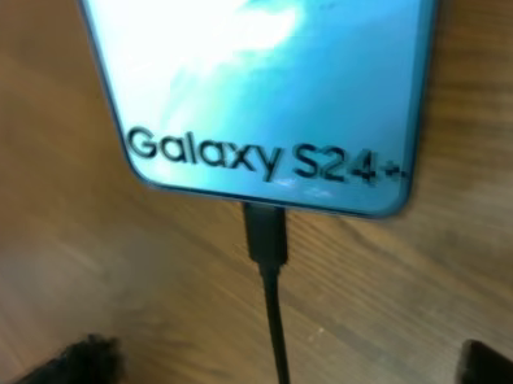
(1) What two moves in the plane at right angles to the fingers would put the TCP in line with the phone near x=264, y=65? I need it in millimetres. Format: JSON Count right and up as positive.
Solution: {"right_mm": -5, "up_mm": 62}
(2) How far away does the phone near x=264, y=65 sit from the point where this was shot? I need it in millimetres. Format: JSON
Solution: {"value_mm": 84}
